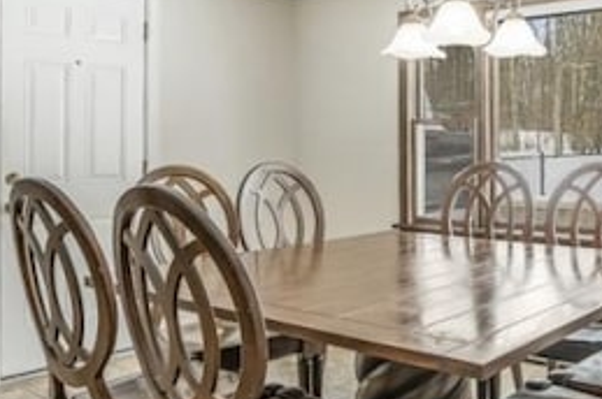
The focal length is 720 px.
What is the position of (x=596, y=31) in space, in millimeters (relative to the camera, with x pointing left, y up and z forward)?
(-1557, 894, 3521)

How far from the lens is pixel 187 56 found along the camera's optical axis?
4.57 metres

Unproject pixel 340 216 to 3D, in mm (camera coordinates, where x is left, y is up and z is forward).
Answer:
(-288, -110, 4834)

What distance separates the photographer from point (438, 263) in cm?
250

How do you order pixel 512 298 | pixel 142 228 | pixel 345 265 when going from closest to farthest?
1. pixel 142 228
2. pixel 512 298
3. pixel 345 265

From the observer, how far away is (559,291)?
6.40 feet

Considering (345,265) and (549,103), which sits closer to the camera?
(345,265)

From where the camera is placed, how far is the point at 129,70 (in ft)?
14.2

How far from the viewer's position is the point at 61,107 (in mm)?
4104

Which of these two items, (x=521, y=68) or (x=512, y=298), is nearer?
(x=512, y=298)

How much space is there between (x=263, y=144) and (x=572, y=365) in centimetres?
309

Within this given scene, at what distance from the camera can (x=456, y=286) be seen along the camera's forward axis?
6.90 ft

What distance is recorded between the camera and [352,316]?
181 centimetres

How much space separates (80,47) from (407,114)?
182 cm

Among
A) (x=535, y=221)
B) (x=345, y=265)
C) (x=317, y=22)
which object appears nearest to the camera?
(x=345, y=265)

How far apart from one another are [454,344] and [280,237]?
1.72 m

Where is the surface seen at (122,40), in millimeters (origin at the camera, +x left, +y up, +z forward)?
(950, 900, 4284)

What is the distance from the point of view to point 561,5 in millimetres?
3605

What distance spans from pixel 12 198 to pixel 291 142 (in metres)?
3.12

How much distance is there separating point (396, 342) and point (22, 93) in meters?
2.98

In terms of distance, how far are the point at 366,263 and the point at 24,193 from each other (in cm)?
107

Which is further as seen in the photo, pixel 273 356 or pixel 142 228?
pixel 273 356

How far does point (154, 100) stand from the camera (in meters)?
4.41
